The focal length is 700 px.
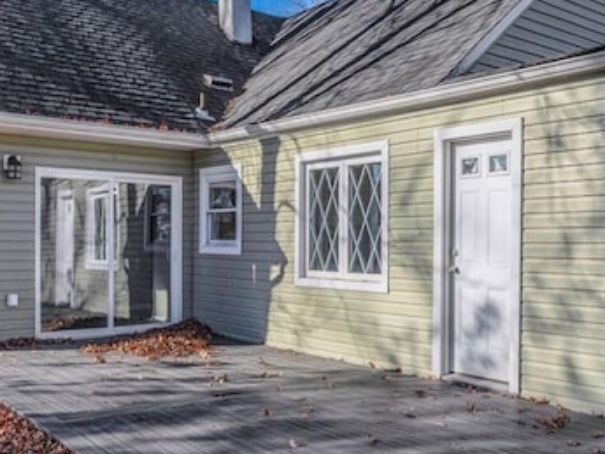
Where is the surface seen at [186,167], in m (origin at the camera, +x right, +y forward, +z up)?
(-1.49, 9.34, 0.77)

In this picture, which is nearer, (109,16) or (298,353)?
(298,353)

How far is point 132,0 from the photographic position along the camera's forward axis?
11491 mm

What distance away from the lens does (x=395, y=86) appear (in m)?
6.68

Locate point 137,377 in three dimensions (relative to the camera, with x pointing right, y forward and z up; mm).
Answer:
(-1454, 6365, -1348)

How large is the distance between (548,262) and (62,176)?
19.0 ft

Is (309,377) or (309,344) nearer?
(309,377)

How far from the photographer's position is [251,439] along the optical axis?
14.3ft

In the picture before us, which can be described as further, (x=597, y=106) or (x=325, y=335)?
(x=325, y=335)

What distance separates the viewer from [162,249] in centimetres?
923

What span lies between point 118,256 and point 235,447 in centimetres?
514

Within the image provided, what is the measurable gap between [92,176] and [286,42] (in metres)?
4.44

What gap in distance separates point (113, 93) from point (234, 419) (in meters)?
5.57

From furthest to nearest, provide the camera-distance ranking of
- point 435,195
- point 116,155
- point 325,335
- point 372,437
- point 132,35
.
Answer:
point 132,35 → point 116,155 → point 325,335 → point 435,195 → point 372,437

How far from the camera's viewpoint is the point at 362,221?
6872mm

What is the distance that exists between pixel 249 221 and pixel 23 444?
14.1ft

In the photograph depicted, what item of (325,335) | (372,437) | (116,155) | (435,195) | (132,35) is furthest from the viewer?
(132,35)

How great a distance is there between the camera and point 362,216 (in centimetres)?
687

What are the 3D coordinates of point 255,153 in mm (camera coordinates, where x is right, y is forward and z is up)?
(-538, 8286, 858)

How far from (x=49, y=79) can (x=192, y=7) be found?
4.09 metres

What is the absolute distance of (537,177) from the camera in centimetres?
516

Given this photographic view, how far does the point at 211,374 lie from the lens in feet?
21.3

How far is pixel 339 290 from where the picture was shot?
7.06m
